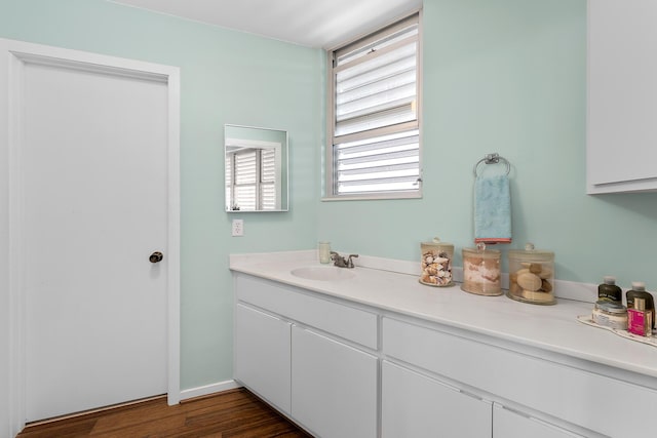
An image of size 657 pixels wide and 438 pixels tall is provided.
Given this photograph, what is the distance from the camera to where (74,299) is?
2246 millimetres

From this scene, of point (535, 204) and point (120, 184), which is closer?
point (535, 204)

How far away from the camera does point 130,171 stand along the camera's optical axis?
237cm

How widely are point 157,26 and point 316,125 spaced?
4.06 feet

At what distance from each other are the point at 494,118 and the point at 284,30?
160 centimetres

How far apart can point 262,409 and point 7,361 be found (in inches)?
55.9

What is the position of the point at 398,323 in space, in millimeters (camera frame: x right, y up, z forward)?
(279, -415, 1479)

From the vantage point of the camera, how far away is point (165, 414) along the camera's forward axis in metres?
2.27

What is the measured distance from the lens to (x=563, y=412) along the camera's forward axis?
1.02 meters

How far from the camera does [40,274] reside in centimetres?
216

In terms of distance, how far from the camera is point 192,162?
2.48 metres

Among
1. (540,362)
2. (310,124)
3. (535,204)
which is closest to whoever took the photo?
(540,362)

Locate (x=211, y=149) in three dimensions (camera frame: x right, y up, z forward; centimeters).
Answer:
(-79, 48, 254)

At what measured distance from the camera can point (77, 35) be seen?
2152mm

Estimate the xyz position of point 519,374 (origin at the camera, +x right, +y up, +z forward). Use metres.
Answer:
(0.57, -0.47, 1.11)

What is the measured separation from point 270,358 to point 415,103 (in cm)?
177

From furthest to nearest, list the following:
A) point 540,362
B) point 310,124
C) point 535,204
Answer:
point 310,124
point 535,204
point 540,362

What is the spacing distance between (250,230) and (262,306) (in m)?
0.61

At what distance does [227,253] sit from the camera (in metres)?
2.61

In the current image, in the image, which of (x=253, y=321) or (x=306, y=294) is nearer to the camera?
(x=306, y=294)

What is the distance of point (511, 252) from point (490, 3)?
1.24 meters

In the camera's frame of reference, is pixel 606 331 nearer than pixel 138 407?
Yes

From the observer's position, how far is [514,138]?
174 cm
